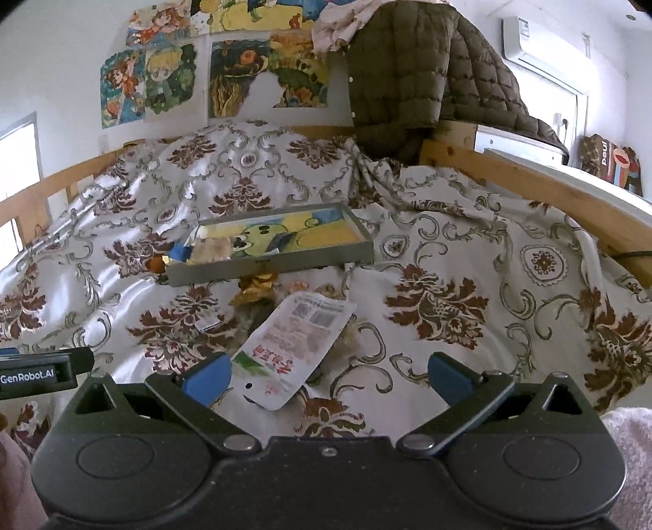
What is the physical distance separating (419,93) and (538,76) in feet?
4.39

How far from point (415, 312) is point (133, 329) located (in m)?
0.39

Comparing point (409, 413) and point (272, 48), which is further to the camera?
point (272, 48)

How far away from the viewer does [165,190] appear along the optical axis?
0.73 meters

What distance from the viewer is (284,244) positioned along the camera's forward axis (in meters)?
0.58

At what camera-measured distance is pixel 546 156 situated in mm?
709

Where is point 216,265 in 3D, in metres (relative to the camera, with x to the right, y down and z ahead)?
(-0.181, -0.026, 0.465)

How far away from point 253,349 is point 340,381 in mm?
107

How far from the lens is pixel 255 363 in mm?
317

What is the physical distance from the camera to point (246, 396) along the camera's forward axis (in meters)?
0.29

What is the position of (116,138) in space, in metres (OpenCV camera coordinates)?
(-1.010, -0.679, 1.067)

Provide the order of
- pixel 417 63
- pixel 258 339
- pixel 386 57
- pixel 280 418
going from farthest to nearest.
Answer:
1. pixel 386 57
2. pixel 417 63
3. pixel 258 339
4. pixel 280 418

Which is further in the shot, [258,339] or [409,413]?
[258,339]

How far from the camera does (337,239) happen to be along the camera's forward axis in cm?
60.1

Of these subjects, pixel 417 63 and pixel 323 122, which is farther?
pixel 323 122

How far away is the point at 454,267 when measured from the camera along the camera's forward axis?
46.8cm

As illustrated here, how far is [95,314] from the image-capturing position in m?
0.32

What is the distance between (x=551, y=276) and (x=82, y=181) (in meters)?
1.21

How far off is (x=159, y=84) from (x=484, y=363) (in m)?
1.52

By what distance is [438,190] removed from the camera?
0.65 meters

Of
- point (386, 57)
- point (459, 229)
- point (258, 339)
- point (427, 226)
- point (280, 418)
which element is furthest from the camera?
point (386, 57)

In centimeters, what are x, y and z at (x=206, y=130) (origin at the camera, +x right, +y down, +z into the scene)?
(-43.6, -53.5, 92.2)

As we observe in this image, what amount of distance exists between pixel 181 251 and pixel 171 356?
0.28m
